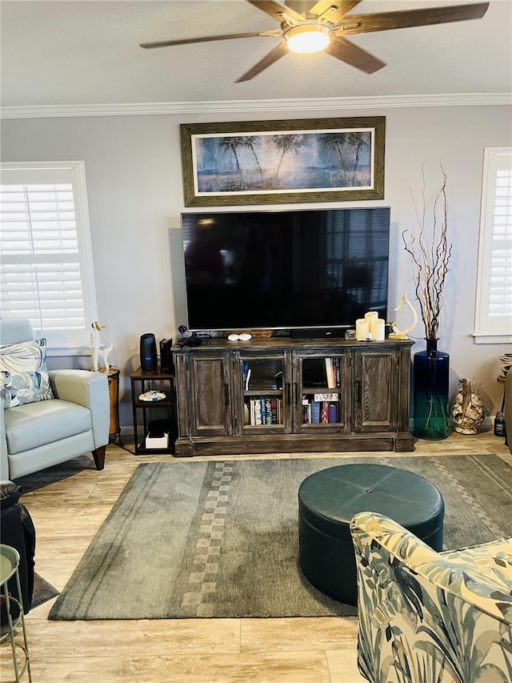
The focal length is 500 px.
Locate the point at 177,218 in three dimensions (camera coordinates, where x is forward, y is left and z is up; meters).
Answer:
(4.00, 0.64, 0.99)

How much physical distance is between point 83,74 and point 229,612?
318cm

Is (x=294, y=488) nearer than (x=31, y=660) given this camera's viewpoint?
No

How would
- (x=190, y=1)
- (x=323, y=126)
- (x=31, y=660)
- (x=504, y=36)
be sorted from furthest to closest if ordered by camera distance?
(x=323, y=126) > (x=504, y=36) > (x=190, y=1) > (x=31, y=660)

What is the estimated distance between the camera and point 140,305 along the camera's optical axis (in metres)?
4.11

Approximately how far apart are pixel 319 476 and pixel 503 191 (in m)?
2.93

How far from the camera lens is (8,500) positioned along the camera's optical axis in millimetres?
2014

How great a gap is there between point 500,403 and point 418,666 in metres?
3.58

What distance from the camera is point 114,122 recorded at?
388 centimetres

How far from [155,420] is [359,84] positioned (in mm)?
2956

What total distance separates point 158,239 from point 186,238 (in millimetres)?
370

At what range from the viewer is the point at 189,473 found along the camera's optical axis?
3.47 meters

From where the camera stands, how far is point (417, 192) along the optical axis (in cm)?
397

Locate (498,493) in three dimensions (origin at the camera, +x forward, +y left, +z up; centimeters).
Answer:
(306, -149, -94)

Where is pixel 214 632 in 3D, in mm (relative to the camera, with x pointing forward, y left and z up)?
(2004, 170, -1175)

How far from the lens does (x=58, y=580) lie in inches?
92.7

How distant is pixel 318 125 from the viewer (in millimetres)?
3854

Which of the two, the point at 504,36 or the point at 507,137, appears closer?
the point at 504,36

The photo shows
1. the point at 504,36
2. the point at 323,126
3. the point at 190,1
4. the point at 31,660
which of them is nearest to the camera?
the point at 31,660

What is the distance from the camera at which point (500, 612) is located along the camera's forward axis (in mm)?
840

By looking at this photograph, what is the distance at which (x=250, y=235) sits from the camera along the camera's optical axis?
3.77 metres

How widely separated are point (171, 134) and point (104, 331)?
168 cm

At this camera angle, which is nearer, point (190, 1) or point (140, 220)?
point (190, 1)
